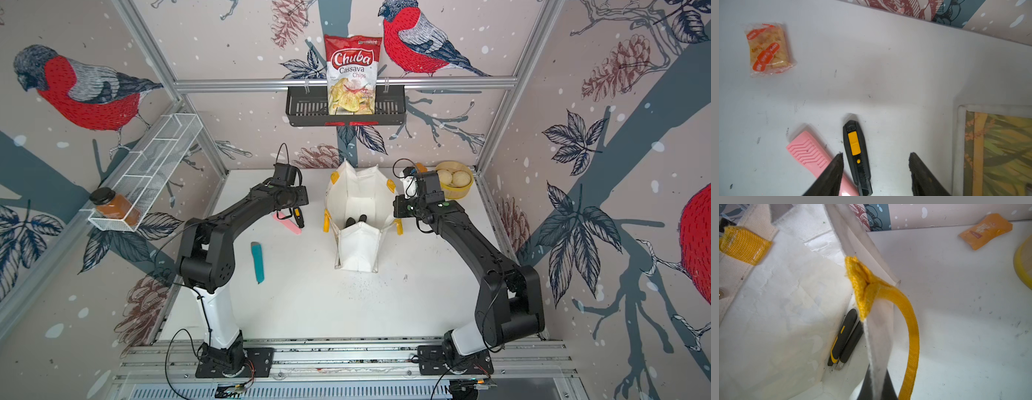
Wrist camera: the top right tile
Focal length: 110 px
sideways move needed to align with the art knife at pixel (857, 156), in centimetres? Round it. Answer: left by 3 cm
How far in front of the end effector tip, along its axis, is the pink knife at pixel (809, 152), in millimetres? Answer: 45 mm
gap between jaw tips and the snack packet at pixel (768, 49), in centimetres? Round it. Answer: 22 cm
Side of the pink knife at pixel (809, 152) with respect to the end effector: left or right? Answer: left
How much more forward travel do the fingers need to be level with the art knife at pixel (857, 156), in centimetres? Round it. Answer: 5 cm
